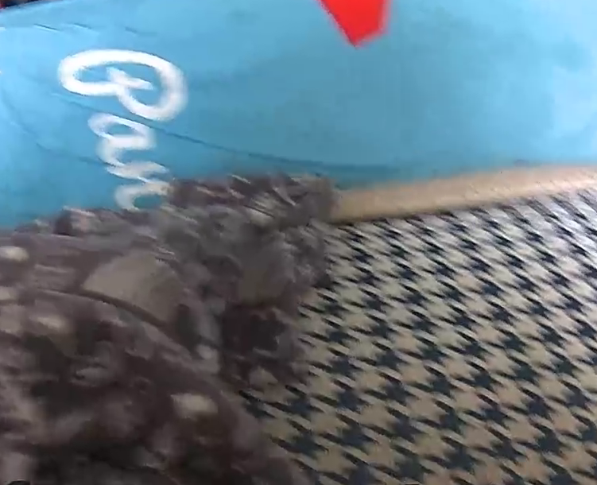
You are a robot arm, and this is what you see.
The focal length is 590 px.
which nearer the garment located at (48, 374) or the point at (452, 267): The garment located at (48, 374).
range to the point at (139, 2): 15.3 inches.
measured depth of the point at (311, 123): 16.3 inches.
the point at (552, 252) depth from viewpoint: 14.4 inches.
